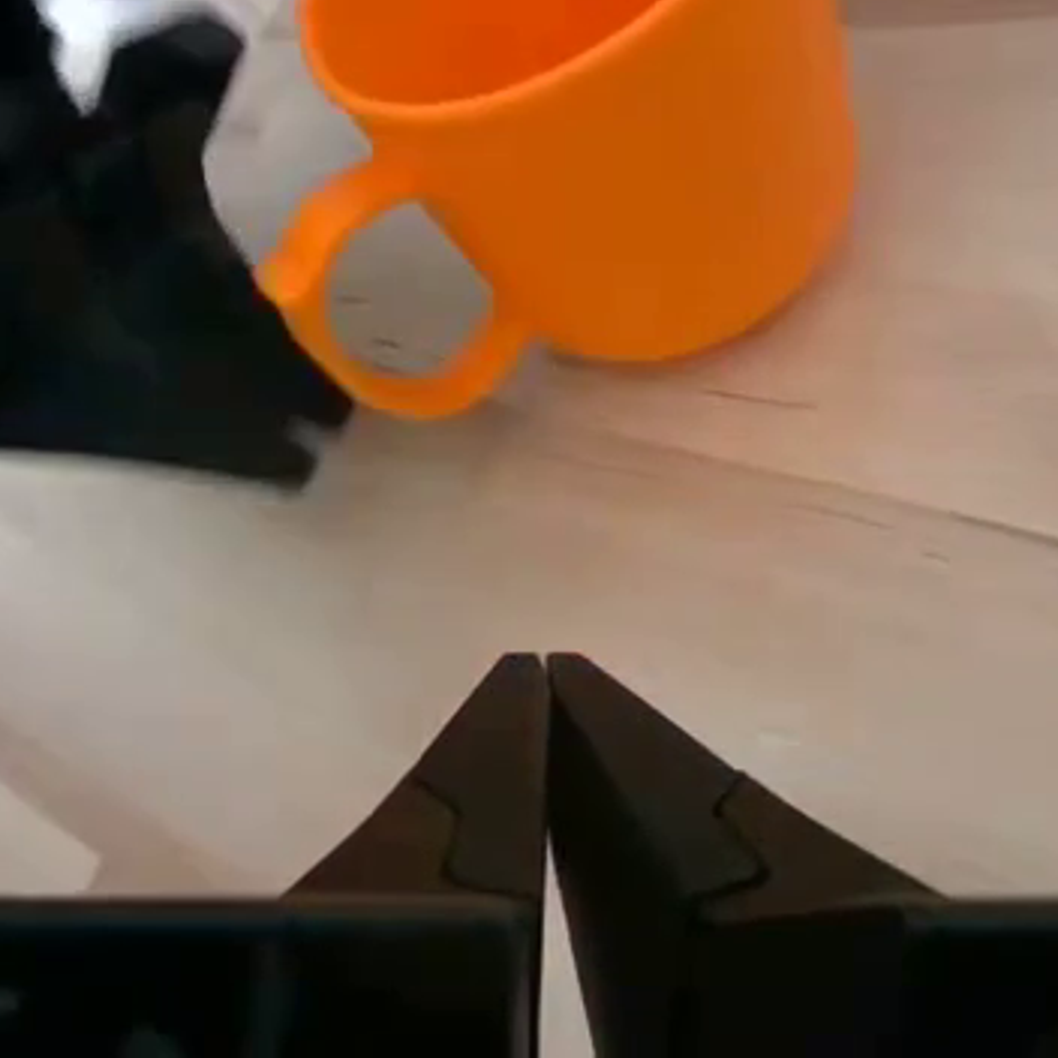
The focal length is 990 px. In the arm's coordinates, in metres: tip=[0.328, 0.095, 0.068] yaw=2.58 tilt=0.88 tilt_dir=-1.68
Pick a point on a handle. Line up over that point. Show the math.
Handle: at (371, 187)
Where the gripper would land: (744, 790)
Error right in the picture: about -0.042 m
Error up in the picture: about 0.105 m
Picture right, in the arm's axes = (cos(yaw), sin(yaw)) = (cos(2.58), sin(2.58)) = (-0.846, 0.533)
Picture up, in the arm's axes = (-sin(yaw), cos(yaw)) = (-0.533, -0.846)
Move = error right * picture right + error up * picture up = -0.042 * (-0.846, 0.533) + 0.105 * (-0.533, -0.846) = (-0.020, -0.111) m
Goal = tip + move = (0.328, 0.095) + (-0.020, -0.111) = (0.308, -0.016) m
Distance to move = sqrt((-0.020)^2 + (-0.111)^2) = 0.113 m
Lined up already (within 0.02 m)? 0.113 >= 0.02, so no
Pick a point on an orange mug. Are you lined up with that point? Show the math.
Orange mug: at (599, 112)
Where the gripper would land: (744, 790)
Error right in the picture: about 0.006 m (as if seen from straight overhead; perspective puts the point's pixel left of the landing spot)
Error up in the picture: about 0.094 m
Picture right, in the arm's axes = (cos(yaw), sin(yaw)) = (cos(2.58), sin(2.58)) = (-0.846, 0.533)
Picture up, in the arm's axes = (-sin(yaw), cos(yaw)) = (-0.533, -0.846)
Move = error right * picture right + error up * picture up = 0.006 * (-0.846, 0.533) + 0.094 * (-0.533, -0.846) = (-0.055, -0.076) m
Goal = tip + move = (0.328, 0.095) + (-0.055, -0.076) = (0.273, 0.019) m
Distance to move = sqrt((-0.055)^2 + (-0.076)^2) = 0.094 m
Lined up (within 0.02 m)? 0.094 >= 0.02, so no
